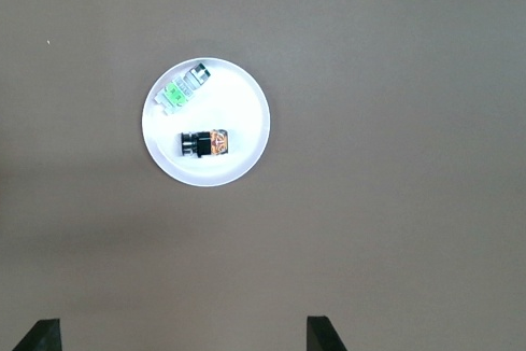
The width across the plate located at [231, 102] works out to 18.5 cm.
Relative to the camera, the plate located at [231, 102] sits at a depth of 60.9 cm.
